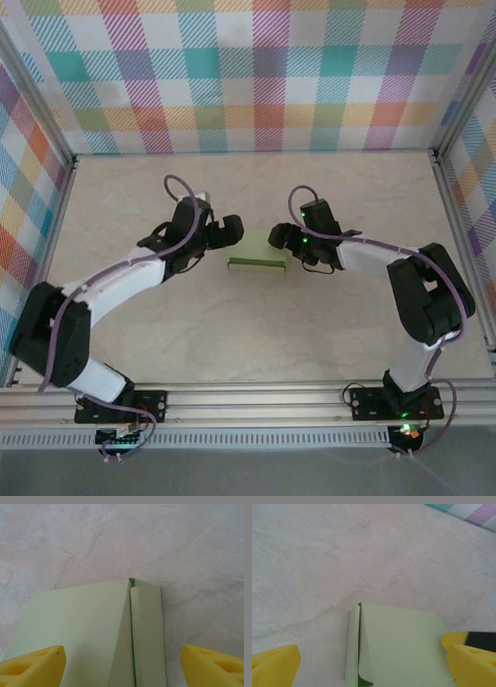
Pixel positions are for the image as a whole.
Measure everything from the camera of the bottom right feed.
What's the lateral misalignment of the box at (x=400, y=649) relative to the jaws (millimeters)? right 33 millimeters
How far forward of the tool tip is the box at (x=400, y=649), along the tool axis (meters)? ~0.061 meters
